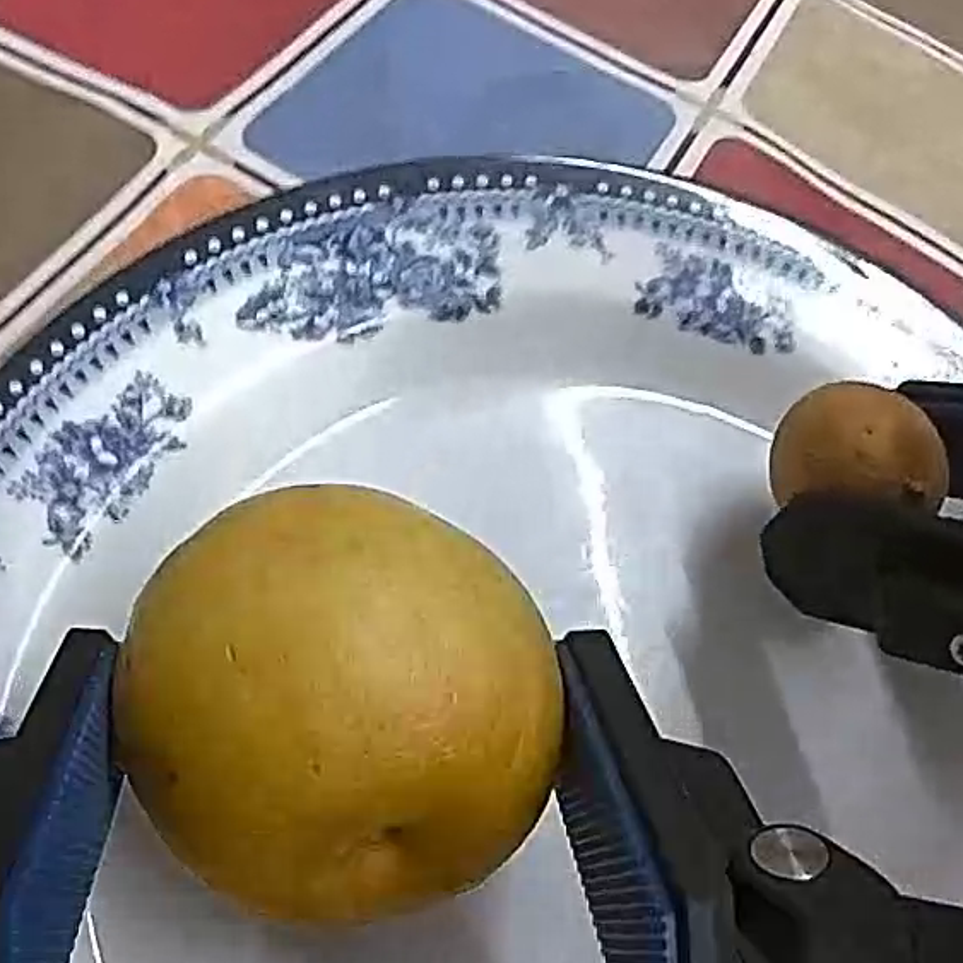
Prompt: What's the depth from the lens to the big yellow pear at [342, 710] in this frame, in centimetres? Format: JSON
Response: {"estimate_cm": 9.3}

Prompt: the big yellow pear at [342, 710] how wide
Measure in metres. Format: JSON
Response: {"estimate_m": 0.046}

